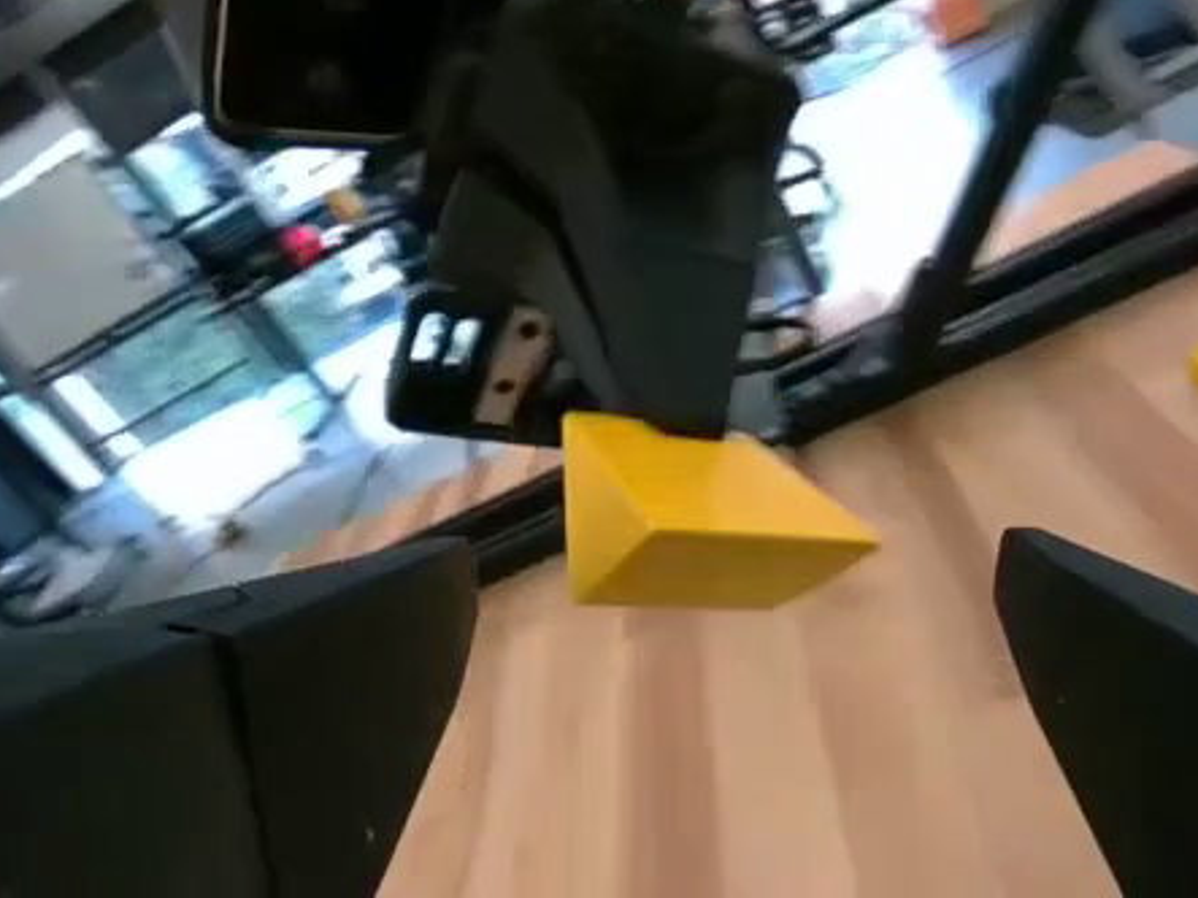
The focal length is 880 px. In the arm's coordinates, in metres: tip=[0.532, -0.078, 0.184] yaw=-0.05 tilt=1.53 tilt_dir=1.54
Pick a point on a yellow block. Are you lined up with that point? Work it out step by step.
Yellow block: at (699, 520)
Going straight down, the gripper lands at: (733, 572)
Error right in the image ≈ 0.000 m
Error up in the image ≈ -0.002 m
Image right, in the arm's axes = (cos(yaw), sin(yaw)) = (cos(-0.05), sin(-0.05)) = (0.999, -0.050)
Image up, in the arm's axes = (-sin(yaw), cos(yaw)) = (0.050, 0.999)
Move = error right · image right + error up · image up = 0.000 · (0.999, -0.050) + (-0.002) · (0.050, 0.999) = (0.000, -0.002) m
Target = tip + move = (0.532, -0.078) + (0.000, -0.002) = (0.532, -0.080) m
Distance to move = √(0.000² + (-0.002)²) = 0.002 m
Lined up (within 0.02 m)? 0.002 < 0.02, so yes
